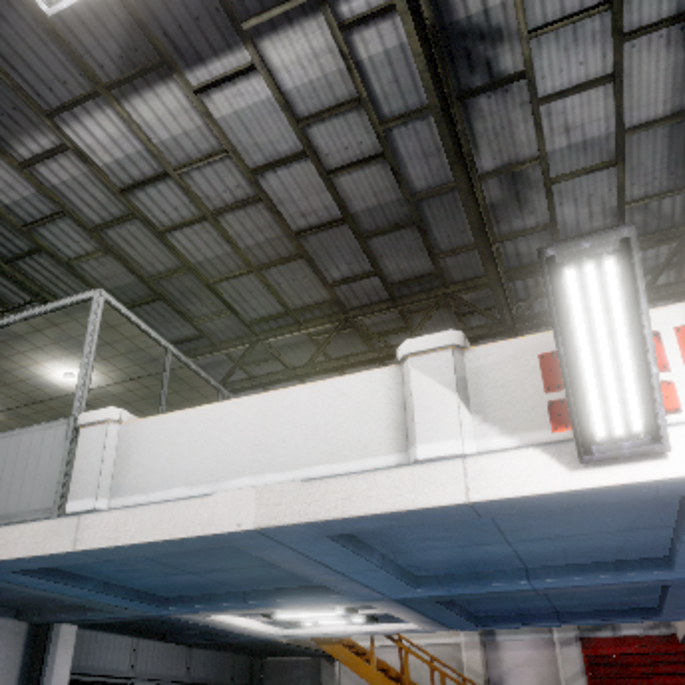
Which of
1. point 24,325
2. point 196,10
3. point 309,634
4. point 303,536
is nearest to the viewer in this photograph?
point 303,536

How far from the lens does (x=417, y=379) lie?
5623 mm

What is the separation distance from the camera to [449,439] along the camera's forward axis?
5234mm

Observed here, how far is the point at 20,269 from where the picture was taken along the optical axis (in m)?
10.8

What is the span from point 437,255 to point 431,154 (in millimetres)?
2106

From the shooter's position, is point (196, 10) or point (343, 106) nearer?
point (196, 10)

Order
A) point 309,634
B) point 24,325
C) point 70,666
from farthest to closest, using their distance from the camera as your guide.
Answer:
point 309,634, point 70,666, point 24,325

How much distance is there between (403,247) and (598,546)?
5620 millimetres

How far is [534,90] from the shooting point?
820 centimetres

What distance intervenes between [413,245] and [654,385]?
6.55 metres

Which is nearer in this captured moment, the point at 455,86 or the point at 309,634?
the point at 455,86

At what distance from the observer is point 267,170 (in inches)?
358

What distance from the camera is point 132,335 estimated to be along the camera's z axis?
8.88 metres

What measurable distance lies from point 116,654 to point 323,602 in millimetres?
5812

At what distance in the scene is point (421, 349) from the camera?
5723 millimetres

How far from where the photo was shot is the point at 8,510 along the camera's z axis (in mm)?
6819

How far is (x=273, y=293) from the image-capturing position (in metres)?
11.5

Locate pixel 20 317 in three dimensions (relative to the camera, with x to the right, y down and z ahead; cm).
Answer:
(-436, -30, 845)

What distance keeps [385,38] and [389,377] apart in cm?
413

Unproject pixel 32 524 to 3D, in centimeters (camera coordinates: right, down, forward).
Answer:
(-335, 198, 654)

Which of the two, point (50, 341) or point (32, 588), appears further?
point (50, 341)

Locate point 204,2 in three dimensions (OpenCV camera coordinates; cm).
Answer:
(-152, -360, 719)

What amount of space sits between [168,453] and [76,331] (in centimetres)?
330
